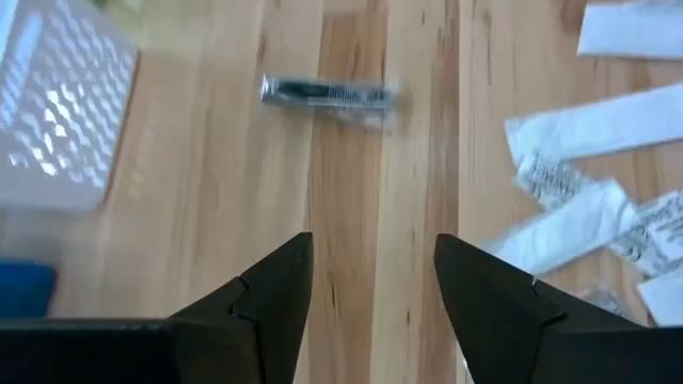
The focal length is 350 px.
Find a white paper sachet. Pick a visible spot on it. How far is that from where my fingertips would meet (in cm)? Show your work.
Where the fingertips would meet: pixel (375, 255), depth ≈ 11.0 cm
White paper sachet: pixel (562, 234), depth ≈ 17.4 cm
Ahead = object depth - fingertip depth = 17.4 - 11.0 = 6.4 cm
Right of the fingertips ≈ 10.1 cm
Down from the fingertips ≈ 0.1 cm
Distance = sqrt(ahead^2 + right^2 + down^2) = sqrt(6.4^2 + 10.1^2 + 0.1^2) = 12.0 cm
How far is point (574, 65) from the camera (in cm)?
19.3
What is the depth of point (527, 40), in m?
0.20
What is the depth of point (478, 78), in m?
0.20
